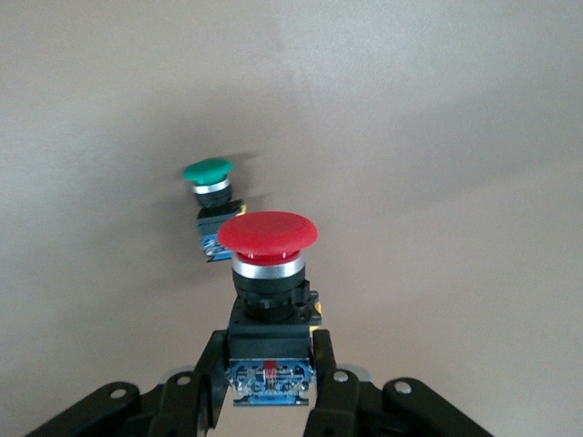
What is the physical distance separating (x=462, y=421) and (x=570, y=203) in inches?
12.77

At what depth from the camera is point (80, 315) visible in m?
0.34

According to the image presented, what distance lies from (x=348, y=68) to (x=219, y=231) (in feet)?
0.62

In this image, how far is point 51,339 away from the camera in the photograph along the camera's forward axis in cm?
34.3

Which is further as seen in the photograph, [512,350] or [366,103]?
[512,350]

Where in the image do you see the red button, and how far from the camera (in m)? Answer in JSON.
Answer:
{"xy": [267, 273], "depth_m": 0.137}

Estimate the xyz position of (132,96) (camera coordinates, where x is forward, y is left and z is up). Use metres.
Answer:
(0.268, 0.124, 0.094)

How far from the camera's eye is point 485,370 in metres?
0.40

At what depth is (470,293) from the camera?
0.36 metres

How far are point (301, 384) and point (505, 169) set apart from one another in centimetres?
27.0

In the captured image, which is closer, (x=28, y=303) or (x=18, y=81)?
(x=18, y=81)

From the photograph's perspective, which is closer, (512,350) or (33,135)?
(33,135)

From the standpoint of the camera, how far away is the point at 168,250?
0.32 metres

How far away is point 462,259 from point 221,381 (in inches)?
11.02

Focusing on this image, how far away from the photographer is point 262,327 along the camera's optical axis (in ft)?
0.47

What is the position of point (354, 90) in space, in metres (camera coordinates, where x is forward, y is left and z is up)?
(0.277, -0.048, 0.102)

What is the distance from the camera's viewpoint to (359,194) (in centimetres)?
30.9

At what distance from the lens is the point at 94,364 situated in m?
0.36
